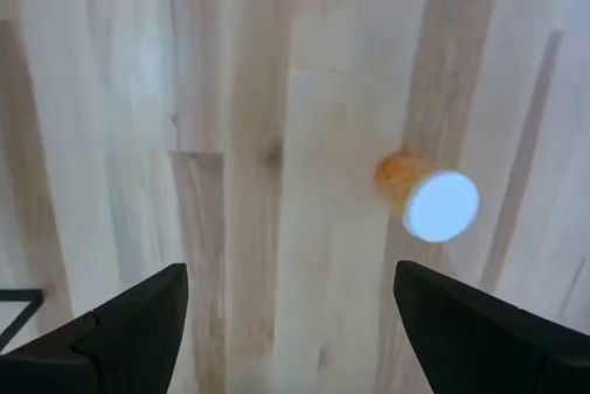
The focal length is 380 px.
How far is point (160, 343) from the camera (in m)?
0.084
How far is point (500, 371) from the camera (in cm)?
6.5
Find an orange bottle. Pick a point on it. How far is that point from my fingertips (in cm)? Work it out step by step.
Where the fingertips would meet: at (291, 280), depth ≈ 11.0 cm
Orange bottle: at (430, 202), depth ≈ 21.8 cm
Forward = object depth − fingertip depth = 21.8 − 11.0 = 10.8 cm
Right of the fingertips ≈ 9.1 cm
Down from the fingertips ≈ -2.6 cm
Straight-line distance = √(forward² + right² + down²) = √(10.8² + 9.1² + (-2.6)²) = 14.4 cm
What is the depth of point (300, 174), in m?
0.283
